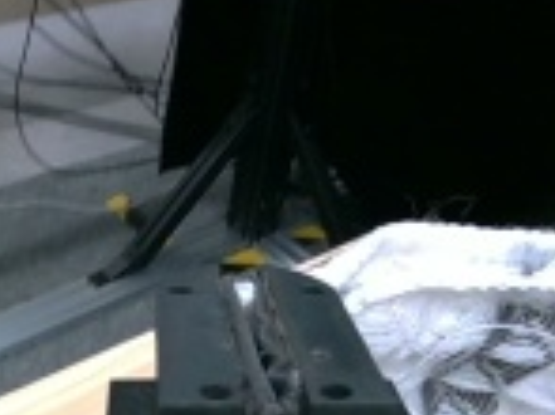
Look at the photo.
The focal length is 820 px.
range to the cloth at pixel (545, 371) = 14 centimetres.
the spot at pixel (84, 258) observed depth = 152 centimetres.
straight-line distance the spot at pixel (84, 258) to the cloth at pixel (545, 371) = 143 centimetres.
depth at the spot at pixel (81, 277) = 147 centimetres.
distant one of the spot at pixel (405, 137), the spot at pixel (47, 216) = The spot at pixel (47, 216).
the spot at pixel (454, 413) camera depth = 14 centimetres.
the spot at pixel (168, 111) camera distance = 145 centimetres.
